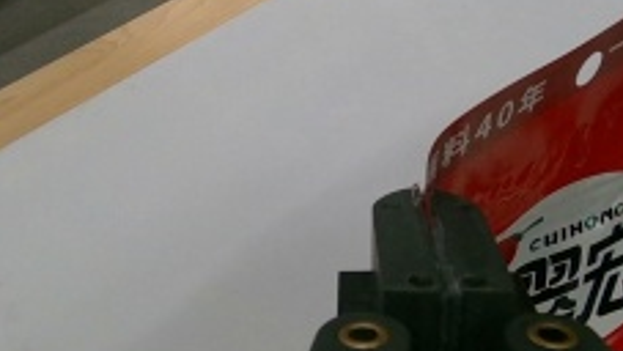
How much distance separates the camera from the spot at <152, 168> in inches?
13.9
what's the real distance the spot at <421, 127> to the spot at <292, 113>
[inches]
3.1
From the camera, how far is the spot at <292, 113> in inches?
14.5
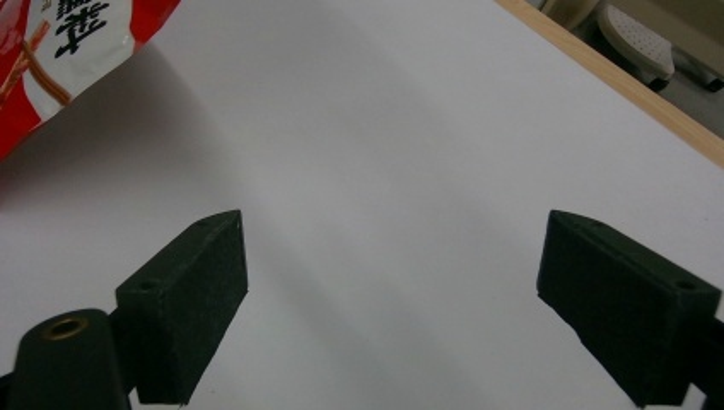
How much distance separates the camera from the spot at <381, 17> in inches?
12.9
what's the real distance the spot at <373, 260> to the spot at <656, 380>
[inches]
5.7
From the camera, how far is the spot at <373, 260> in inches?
8.0
